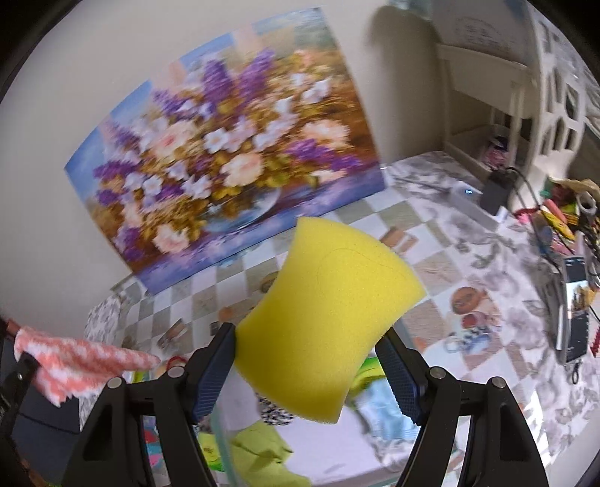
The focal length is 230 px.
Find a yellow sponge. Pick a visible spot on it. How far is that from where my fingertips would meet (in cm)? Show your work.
Where the fingertips would meet: pixel (305, 327), depth ≈ 12.9 cm
Yellow sponge: pixel (340, 288), depth ≈ 10.3 cm
Forward = object depth - fingertip depth = 10.3 - 12.9 = -2.6 cm
Right of the fingertips ≈ 1.6 cm
Down from the fingertips ≈ -2.5 cm
Distance = √(forward² + right² + down²) = √((-2.6)² + 1.6² + (-2.5)²) = 3.9 cm
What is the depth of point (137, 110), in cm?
25.9
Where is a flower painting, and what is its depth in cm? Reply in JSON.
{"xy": [248, 136], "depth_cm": 34.0}
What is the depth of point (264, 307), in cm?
11.5
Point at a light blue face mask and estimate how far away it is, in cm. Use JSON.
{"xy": [375, 403], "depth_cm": 20.7}
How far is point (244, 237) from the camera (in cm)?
44.7
